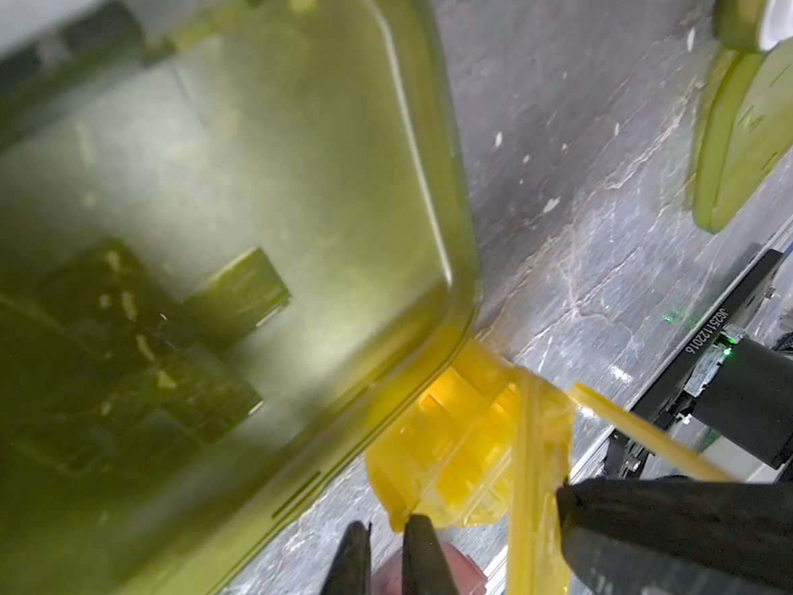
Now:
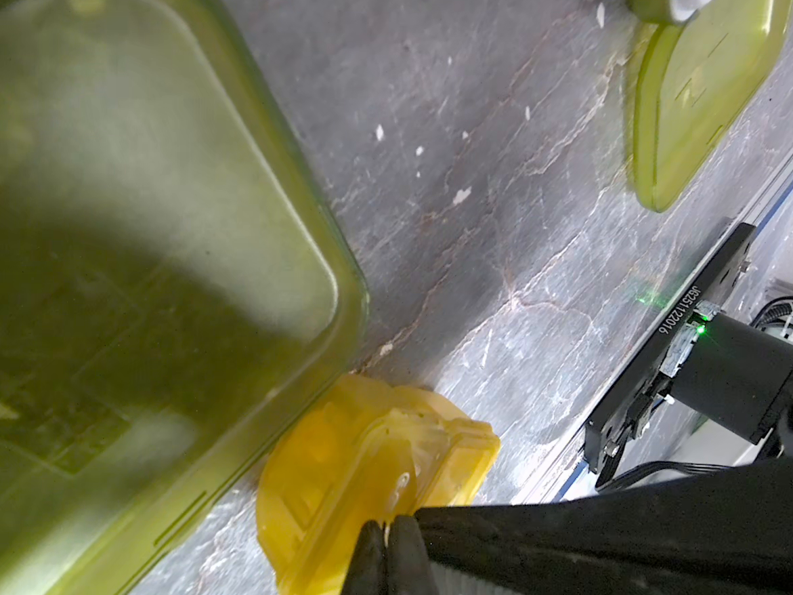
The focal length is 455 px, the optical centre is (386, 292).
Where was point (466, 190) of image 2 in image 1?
[556, 200]
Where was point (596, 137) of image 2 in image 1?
[667, 157]
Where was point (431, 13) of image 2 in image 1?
[558, 28]
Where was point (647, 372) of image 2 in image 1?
[672, 390]
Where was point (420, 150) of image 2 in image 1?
[526, 158]
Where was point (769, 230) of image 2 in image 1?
[792, 258]
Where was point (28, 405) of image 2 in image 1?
[185, 376]
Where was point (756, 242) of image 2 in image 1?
[780, 269]
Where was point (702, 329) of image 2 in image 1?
[729, 351]
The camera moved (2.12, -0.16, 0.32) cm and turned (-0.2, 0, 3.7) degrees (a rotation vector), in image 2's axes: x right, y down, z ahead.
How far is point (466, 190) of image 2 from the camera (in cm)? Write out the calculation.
In image 1: (556, 200)
Lens distortion: small
Corrected for the turn = (556, 200) rotated by (0.2, 0, -3.7) degrees = (550, 188)
Parallax in x = 550 - 466 = 84 px
Pixels from centre = 550 - 386 = 164 px
Depth = (focal length * move right - pixels from centre * move ahead) / parallax = (455 * 2.12 - 164 * 0.32) / 84 = (964.6 - 52.48) / 84 = 912.12 / 84 = 10.9 cm
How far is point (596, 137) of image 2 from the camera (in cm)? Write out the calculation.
In image 1: (667, 157)
Lens distortion: small, but non-square pixels can throw off triangulation
Estimated depth: about 14.1 cm
